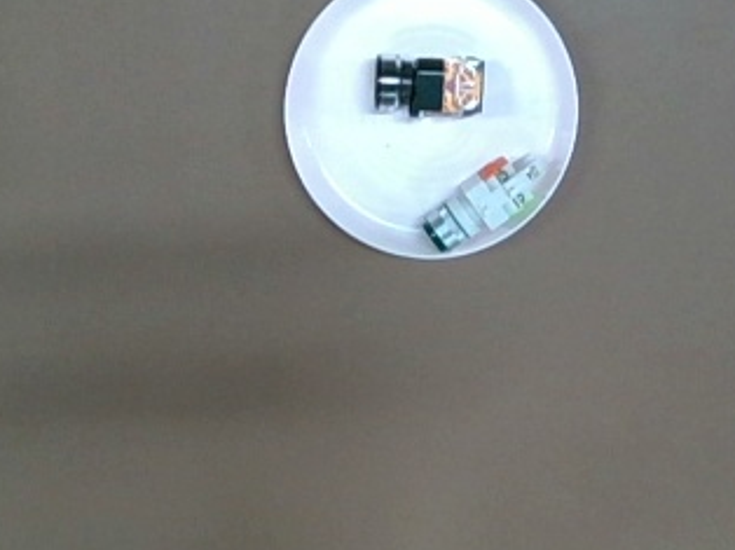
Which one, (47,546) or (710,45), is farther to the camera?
(47,546)

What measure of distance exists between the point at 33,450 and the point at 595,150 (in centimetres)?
43.1

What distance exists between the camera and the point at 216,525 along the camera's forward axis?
644mm

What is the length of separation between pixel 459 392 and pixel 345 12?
261 millimetres

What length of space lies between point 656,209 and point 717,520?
0.756 ft

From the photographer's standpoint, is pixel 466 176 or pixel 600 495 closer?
pixel 466 176

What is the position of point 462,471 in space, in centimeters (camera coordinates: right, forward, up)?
(6.7, 63.2, -13.7)

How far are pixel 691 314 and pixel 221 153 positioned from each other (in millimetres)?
331

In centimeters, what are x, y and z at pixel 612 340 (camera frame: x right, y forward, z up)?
(16.6, 60.9, -4.4)

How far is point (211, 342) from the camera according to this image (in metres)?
0.615

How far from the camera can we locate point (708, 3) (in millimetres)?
560

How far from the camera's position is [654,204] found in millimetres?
589

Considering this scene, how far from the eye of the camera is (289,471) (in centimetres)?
63.4

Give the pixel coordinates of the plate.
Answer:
(349, 162)

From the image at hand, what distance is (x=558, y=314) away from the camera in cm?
60.6

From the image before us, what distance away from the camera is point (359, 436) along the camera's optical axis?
0.627m

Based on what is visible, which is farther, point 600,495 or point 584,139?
point 600,495

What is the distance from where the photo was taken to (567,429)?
24.54 inches
